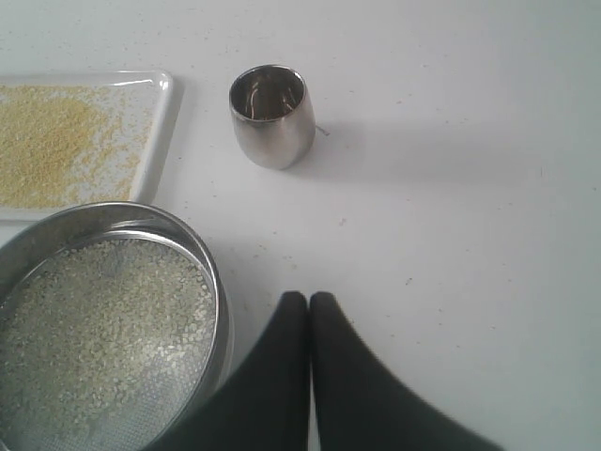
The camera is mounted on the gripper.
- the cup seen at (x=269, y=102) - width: 6.9 cm
